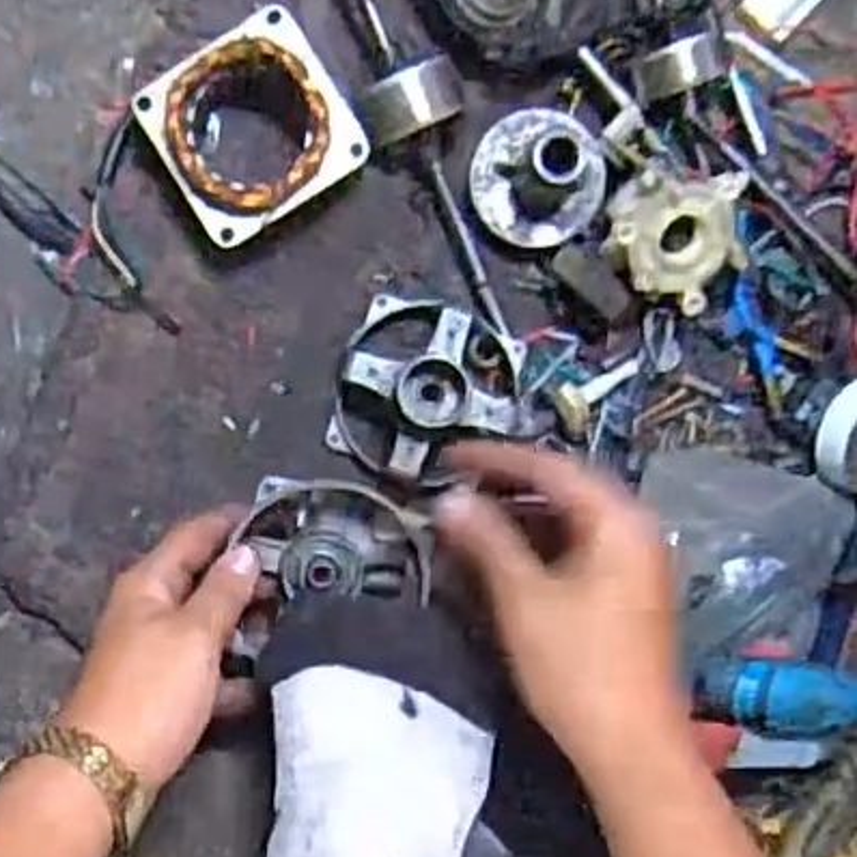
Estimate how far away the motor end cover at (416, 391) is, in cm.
52.5
